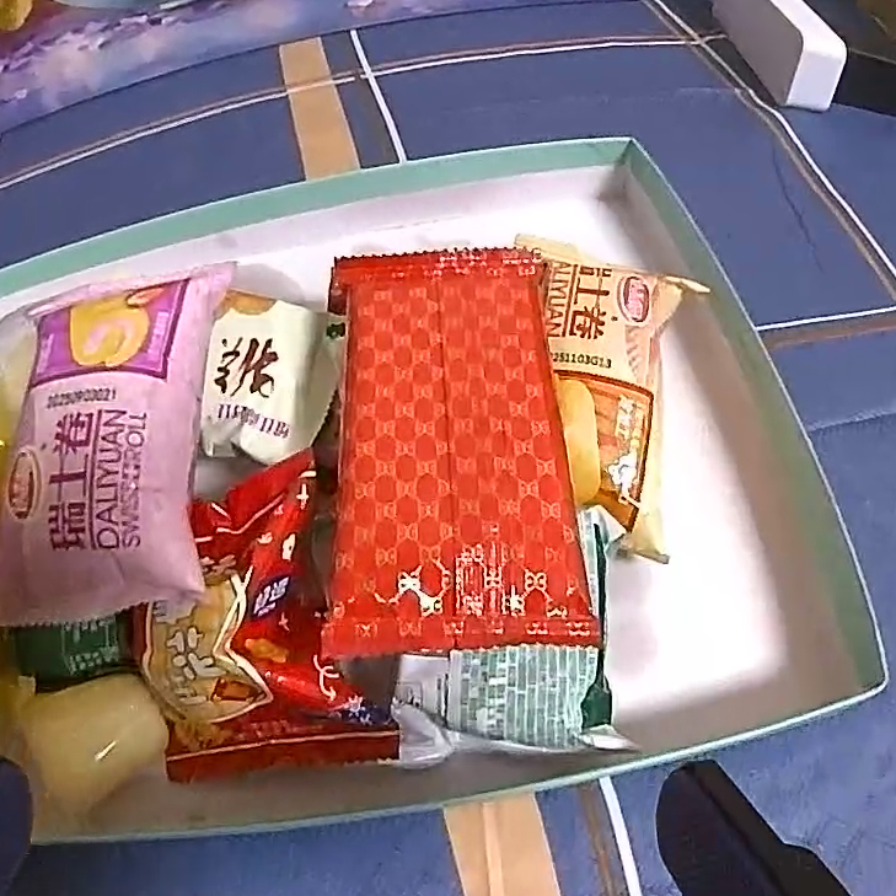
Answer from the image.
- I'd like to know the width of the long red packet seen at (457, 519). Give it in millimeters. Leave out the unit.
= 53
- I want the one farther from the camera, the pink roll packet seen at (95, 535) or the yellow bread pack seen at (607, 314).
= yellow bread pack
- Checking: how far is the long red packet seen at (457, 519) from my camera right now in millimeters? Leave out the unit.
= 168
